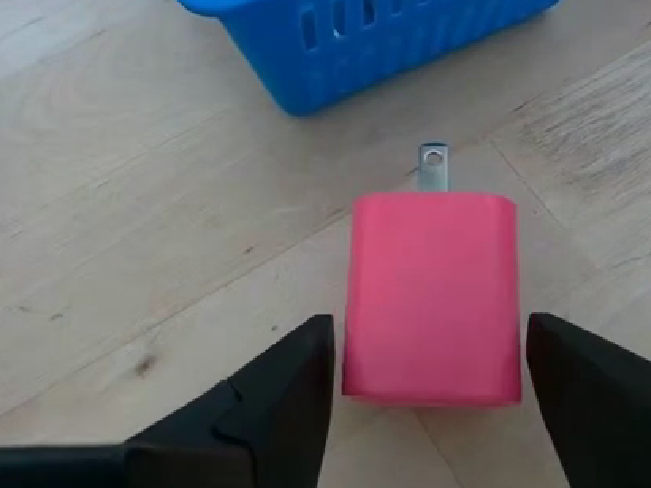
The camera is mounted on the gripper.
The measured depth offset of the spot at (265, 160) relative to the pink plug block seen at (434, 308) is 5.1 cm.
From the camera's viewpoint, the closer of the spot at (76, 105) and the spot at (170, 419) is the spot at (170, 419).
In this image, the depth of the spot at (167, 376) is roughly 12.2 cm.
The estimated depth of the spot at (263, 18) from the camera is 9.8 cm.
